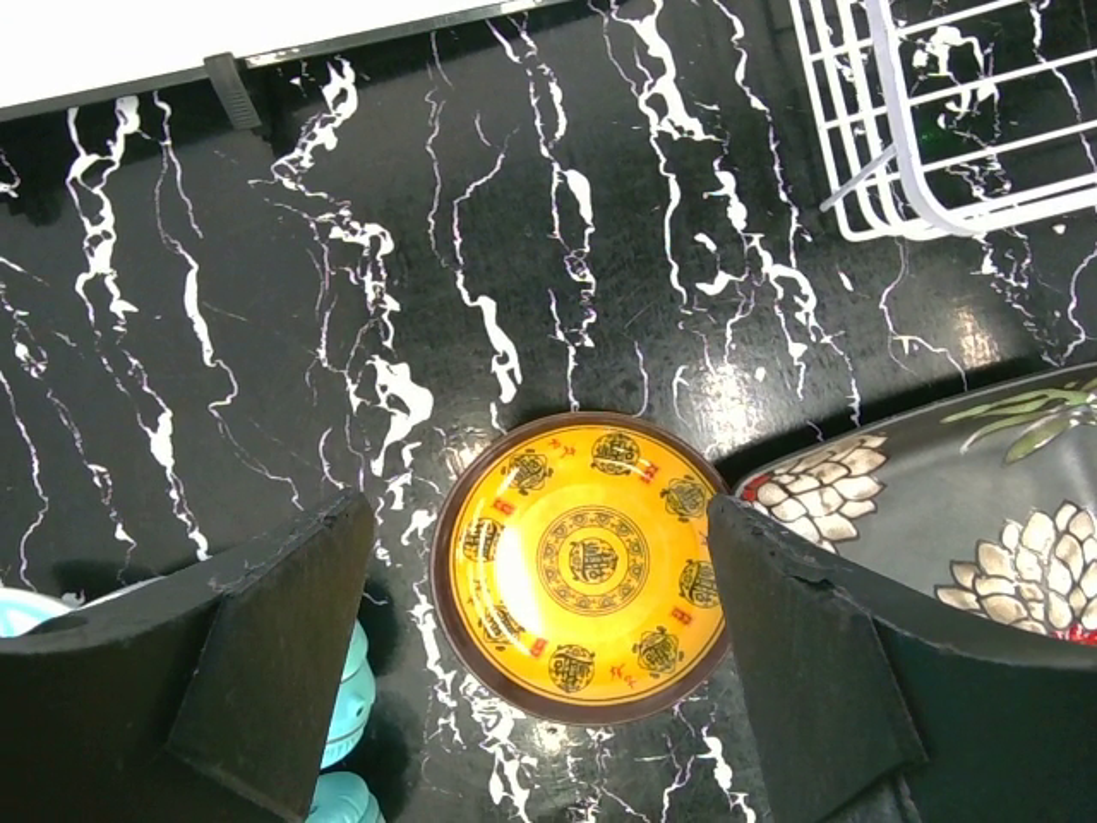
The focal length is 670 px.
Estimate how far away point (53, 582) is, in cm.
34.2
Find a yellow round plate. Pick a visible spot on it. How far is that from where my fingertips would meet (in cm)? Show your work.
Where the fingertips would meet: at (542, 504), depth ≈ 14.9 cm
Yellow round plate: at (573, 578), depth ≈ 32.8 cm
Ahead = object depth − fingertip depth = 32.8 − 14.9 = 17.9 cm
Right of the fingertips ≈ 1.3 cm
Down from the fingertips ≈ 6.0 cm
Straight-line distance = √(ahead² + right² + down²) = √(17.9² + 1.3² + 6.0²) = 18.9 cm
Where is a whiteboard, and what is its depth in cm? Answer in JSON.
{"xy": [71, 47], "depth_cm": 28.0}
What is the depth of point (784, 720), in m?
0.102
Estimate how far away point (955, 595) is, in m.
0.318
